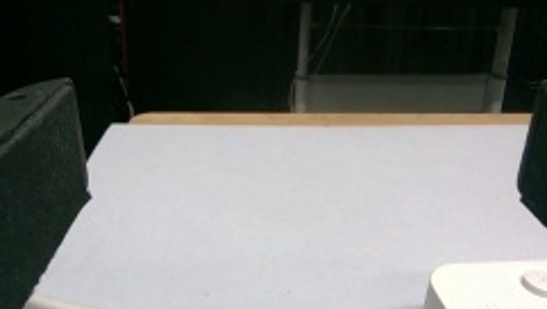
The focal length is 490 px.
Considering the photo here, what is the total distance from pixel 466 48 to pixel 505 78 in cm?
45.1

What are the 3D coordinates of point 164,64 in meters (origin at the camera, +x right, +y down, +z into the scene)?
(-0.495, -0.408, 2.214)

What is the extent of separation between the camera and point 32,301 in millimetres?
211

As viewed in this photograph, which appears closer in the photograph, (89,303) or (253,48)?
(89,303)

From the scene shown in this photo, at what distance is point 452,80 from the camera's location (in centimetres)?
200.4

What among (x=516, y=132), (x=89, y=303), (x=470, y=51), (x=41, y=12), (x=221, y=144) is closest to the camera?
(x=89, y=303)

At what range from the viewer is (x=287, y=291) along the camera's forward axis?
24.5 centimetres

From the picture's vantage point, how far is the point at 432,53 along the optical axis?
235.5 cm

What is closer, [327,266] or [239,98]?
[327,266]

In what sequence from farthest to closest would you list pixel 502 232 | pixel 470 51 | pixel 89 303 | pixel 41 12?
pixel 470 51, pixel 41 12, pixel 502 232, pixel 89 303

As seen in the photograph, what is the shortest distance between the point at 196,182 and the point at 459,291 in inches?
8.09

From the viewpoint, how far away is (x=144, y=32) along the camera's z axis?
2158 millimetres

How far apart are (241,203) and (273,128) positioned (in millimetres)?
157

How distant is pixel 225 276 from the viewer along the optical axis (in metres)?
0.26

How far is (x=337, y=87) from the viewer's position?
6.486ft

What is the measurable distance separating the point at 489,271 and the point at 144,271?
0.16 meters

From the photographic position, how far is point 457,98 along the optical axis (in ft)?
6.63

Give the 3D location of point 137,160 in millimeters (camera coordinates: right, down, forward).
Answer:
(-108, 4, 389)

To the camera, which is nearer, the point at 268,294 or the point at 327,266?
the point at 268,294

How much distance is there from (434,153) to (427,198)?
8.9cm

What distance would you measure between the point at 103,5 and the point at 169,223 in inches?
53.39

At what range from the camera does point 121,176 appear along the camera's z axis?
1.187 ft

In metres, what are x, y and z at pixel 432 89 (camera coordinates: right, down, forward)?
(0.644, -0.264, 1.997)
